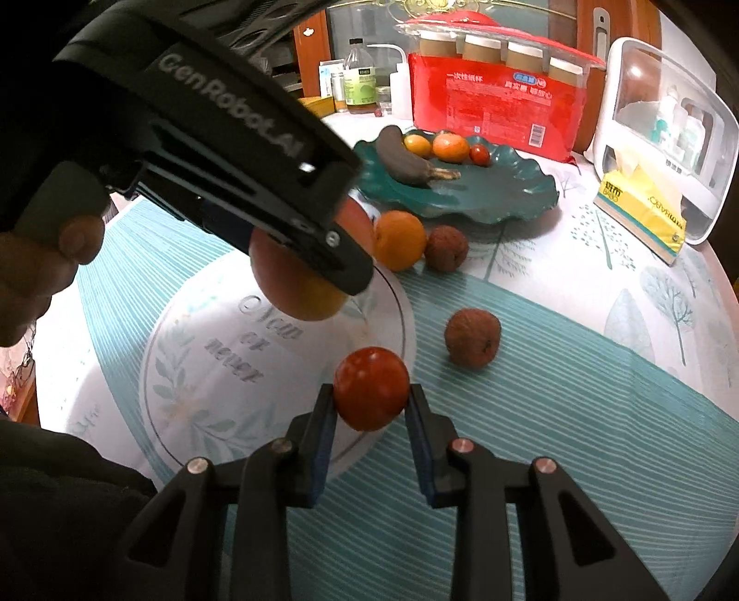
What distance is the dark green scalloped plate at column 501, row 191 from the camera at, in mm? 259 millimetres
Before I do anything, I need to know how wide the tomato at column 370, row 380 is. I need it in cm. 3.0 centimetres
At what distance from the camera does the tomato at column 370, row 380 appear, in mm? 103 millimetres
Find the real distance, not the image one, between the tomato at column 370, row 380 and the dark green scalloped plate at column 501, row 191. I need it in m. 0.264 metres
